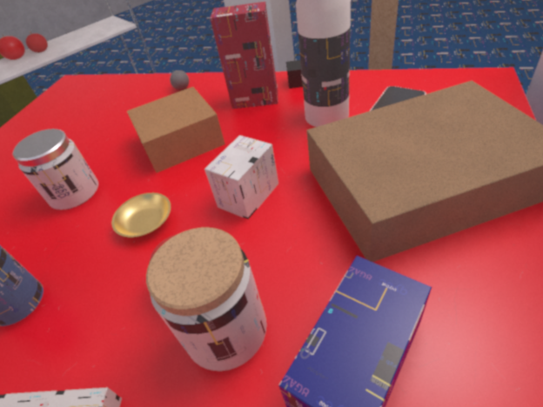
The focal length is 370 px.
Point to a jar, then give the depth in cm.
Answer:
[56, 169], 51.4 cm

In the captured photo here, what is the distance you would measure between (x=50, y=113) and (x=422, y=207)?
0.780 m

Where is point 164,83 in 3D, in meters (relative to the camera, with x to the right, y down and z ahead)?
(-0.240, -0.269, 0.825)

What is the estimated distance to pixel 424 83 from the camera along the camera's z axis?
0.677 m

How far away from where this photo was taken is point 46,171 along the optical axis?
510 mm

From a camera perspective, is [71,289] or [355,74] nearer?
[71,289]

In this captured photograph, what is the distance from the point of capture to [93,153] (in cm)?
66.6

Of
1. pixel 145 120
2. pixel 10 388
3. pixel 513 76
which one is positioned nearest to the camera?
pixel 10 388

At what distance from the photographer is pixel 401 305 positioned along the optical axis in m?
0.315

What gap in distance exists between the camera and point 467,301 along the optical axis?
0.379m

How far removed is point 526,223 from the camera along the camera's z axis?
0.435m

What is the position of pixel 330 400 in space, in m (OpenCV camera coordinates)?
(0.043, 0.145, 0.271)

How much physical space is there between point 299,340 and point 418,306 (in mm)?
125

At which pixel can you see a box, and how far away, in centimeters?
(245, 54), 62.9 centimeters

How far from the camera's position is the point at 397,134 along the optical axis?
1.542ft

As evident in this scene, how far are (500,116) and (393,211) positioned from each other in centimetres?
21.9

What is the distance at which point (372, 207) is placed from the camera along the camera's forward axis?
390 mm

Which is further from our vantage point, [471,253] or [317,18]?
[317,18]
